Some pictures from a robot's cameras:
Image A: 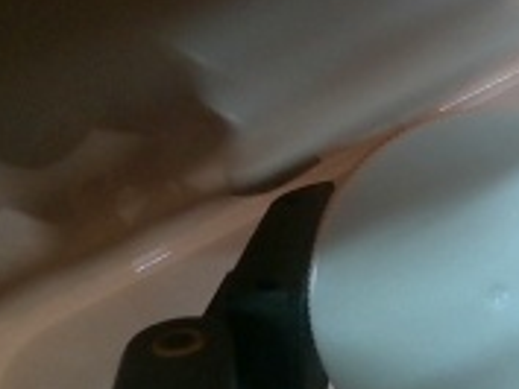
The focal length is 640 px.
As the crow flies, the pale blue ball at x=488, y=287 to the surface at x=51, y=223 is 2.9 in.
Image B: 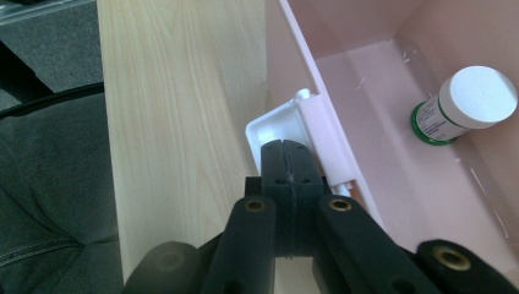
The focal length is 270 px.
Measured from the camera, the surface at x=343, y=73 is 9.5 in away.
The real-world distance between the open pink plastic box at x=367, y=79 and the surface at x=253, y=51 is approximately 4.2 in.
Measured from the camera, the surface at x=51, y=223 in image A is 4.5 in away.
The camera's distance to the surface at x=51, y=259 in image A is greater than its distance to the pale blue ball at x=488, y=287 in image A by 2.5 in.
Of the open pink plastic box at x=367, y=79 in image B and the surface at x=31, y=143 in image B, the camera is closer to the open pink plastic box at x=367, y=79 in image B.
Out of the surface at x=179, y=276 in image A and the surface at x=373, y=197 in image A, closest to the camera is the surface at x=373, y=197 in image A.
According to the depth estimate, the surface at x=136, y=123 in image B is 9.3 in from the camera.
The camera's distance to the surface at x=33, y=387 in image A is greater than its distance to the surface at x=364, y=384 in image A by 2.5 in.
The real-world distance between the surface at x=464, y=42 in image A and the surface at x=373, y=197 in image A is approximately 2.6 in.
